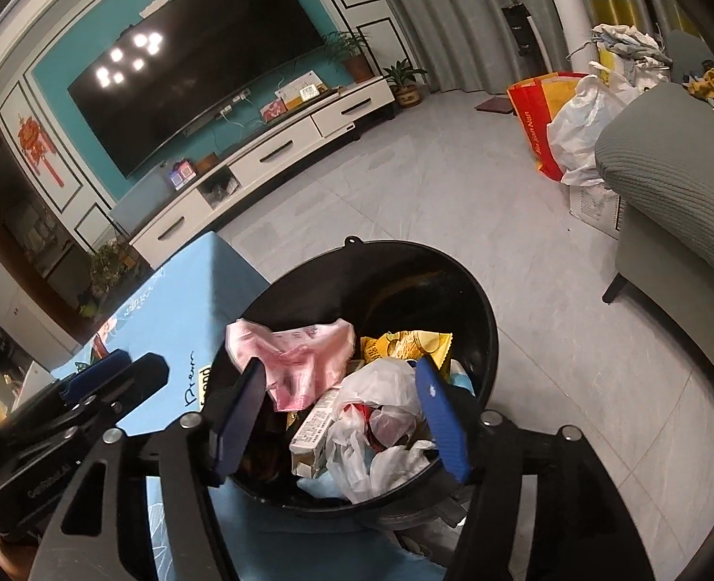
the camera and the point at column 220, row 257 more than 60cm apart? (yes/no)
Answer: No
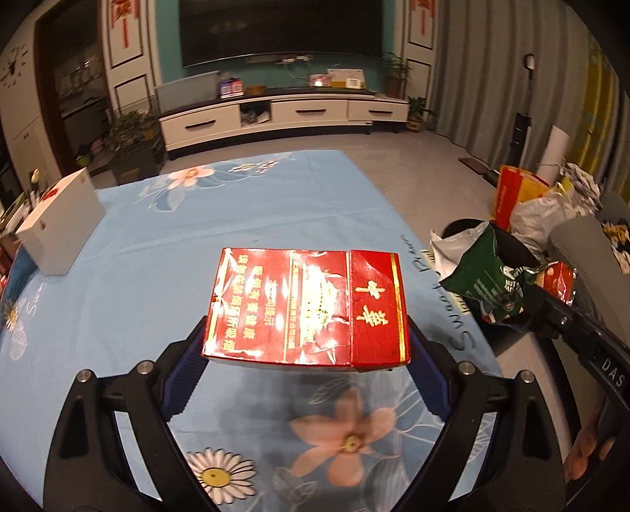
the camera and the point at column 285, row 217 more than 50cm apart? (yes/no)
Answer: No
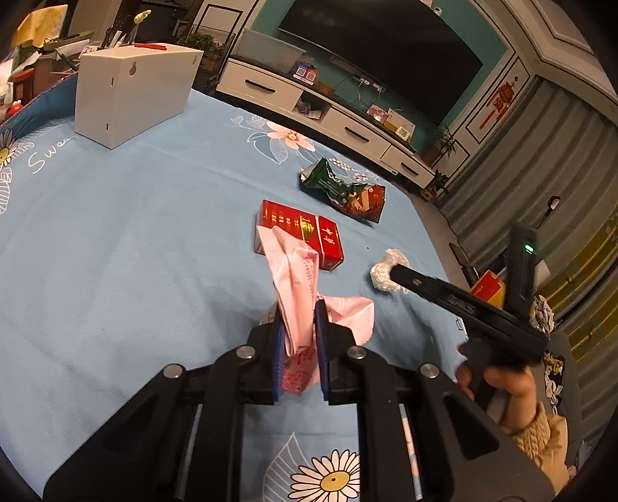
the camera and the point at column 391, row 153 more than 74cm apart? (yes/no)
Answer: Yes
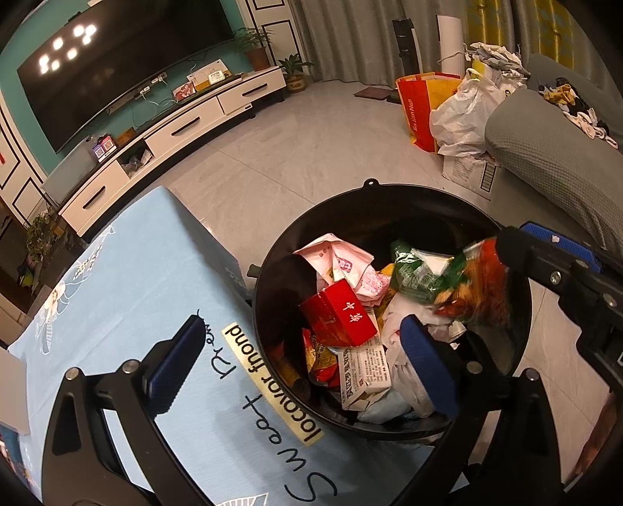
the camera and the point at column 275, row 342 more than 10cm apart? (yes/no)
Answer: Yes
